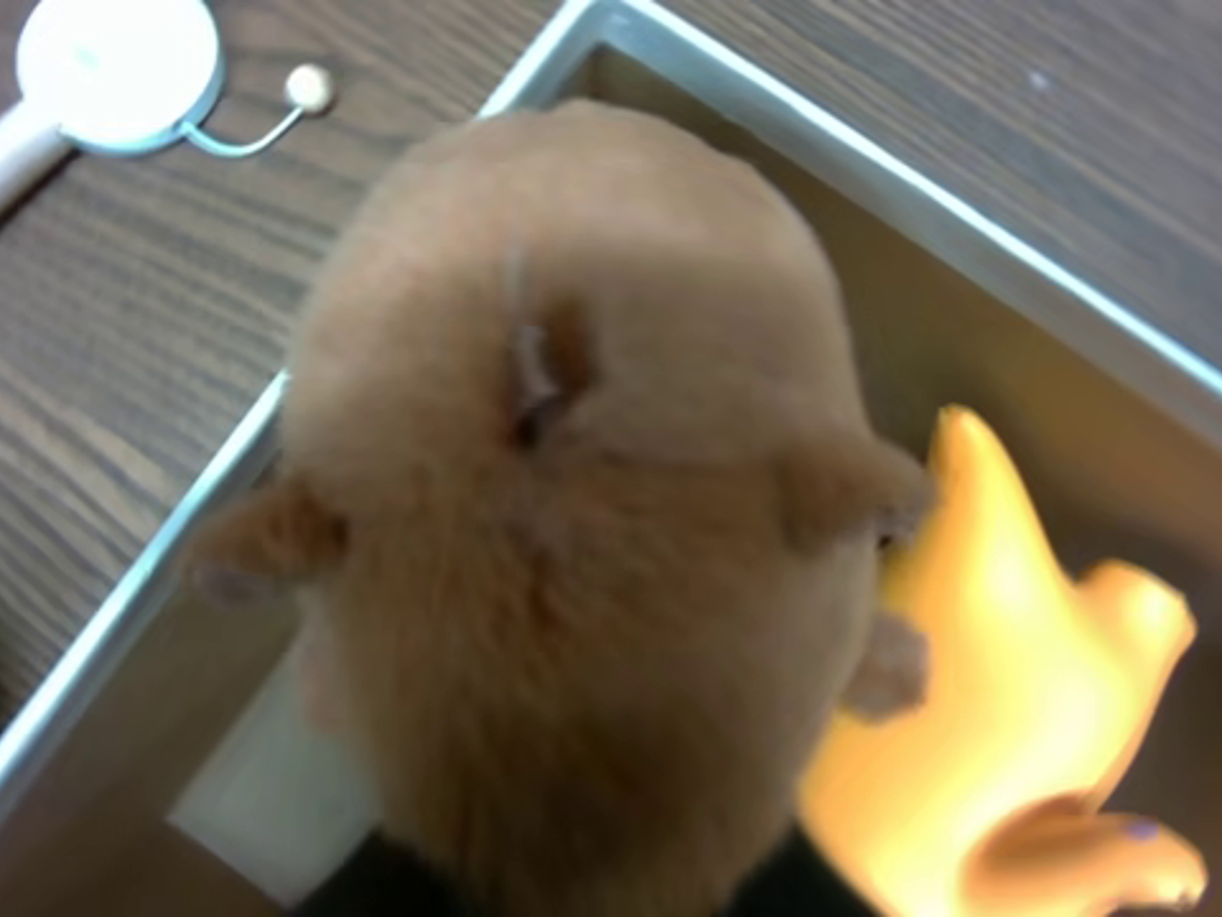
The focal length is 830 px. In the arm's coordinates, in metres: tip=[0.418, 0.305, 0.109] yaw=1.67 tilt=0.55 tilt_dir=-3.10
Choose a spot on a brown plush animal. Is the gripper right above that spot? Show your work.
Brown plush animal: at (584, 497)
Spot straight below the gripper: (579, 758)
Offset right in the picture ≈ 0.000 m
Offset up in the picture ≈ 0.028 m
Picture right, in the arm's axes = (cos(yaw), sin(yaw)) = (cos(1.67), sin(1.67)) = (-0.099, 0.995)
Picture up, in the arm's axes = (-sin(yaw), cos(yaw)) = (-0.995, -0.099)
Move = offset right · picture right + offset up · picture up = 0.000 · (-0.099, 0.995) + 0.028 · (-0.995, -0.099) = (-0.028, -0.003) m
New position = tip + move = (0.418, 0.305) + (-0.028, -0.003) = (0.390, 0.302) m
Distance to move = √((-0.028)² + (-0.003)²) = 0.028 m
Lined up (within 0.02 m)? 0.028 ≥ 0.02, so no
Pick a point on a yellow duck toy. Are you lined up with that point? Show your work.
Yellow duck toy: at (958, 790)
Spot straight below the gripper: (579, 758)
Offset right in the picture ≈ 0.069 m
Offset up in the picture ≈ -0.018 m
Picture right, in the arm's axes = (cos(yaw), sin(yaw)) = (cos(1.67), sin(1.67)) = (-0.099, 0.995)
Picture up, in the arm's axes = (-sin(yaw), cos(yaw)) = (-0.995, -0.099)
Move = offset right · picture right + offset up · picture up = 0.069 · (-0.099, 0.995) + (-0.018) · (-0.995, -0.099) = (0.011, 0.070) m
New position = tip + move = (0.418, 0.305) + (0.011, 0.070) = (0.429, 0.375) m
Distance to move = √(0.011² + 0.070²) = 0.071 m
Lined up (within 0.02 m)? 0.071 ≥ 0.02, so no
